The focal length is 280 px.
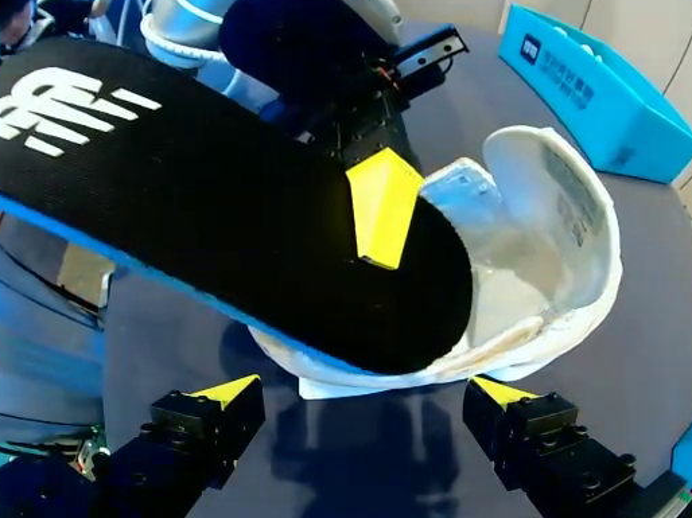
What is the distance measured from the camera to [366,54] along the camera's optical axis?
11.5 centimetres

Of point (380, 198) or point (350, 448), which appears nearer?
point (380, 198)

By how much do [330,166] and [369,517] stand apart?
0.225 meters

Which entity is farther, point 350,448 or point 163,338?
point 163,338

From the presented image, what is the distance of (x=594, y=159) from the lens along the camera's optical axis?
0.895 feet

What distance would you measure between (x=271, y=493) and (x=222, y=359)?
11.4 centimetres

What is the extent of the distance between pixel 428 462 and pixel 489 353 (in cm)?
12.5

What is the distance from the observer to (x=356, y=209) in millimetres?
97

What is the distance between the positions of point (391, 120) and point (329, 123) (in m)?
0.044

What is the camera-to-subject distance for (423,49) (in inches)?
4.28

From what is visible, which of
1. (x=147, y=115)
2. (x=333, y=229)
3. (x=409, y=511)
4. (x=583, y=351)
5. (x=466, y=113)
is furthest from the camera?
(x=466, y=113)

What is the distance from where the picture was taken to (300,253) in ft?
0.251

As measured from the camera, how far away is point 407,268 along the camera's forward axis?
108 mm

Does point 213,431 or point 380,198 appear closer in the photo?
point 213,431

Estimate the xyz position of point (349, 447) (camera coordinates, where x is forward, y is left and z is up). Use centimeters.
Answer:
(17.0, 0.0, -13.4)

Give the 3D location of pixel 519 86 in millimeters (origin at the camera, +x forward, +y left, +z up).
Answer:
(369, -300, 318)

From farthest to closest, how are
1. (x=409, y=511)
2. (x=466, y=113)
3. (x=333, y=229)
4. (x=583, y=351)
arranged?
(x=466, y=113) → (x=583, y=351) → (x=409, y=511) → (x=333, y=229)

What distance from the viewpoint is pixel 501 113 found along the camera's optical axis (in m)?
0.325

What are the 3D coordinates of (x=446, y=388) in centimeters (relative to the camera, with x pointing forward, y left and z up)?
(18.3, -7.3, -9.5)

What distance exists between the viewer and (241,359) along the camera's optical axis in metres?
0.204

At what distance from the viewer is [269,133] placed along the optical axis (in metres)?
0.077

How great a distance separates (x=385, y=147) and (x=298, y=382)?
17.1 cm
